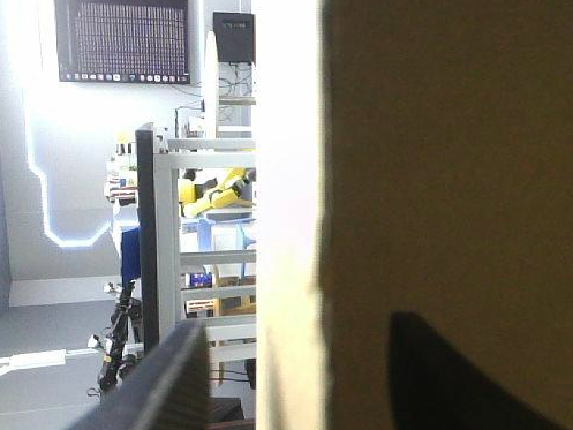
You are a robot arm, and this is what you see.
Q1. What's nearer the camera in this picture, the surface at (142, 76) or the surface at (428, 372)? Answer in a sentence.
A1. The surface at (428, 372) is the nearer one.

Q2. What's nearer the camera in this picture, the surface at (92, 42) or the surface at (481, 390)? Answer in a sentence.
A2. The surface at (481, 390) is the nearer one.

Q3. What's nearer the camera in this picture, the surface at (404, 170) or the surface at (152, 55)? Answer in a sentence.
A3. The surface at (404, 170) is the nearer one.

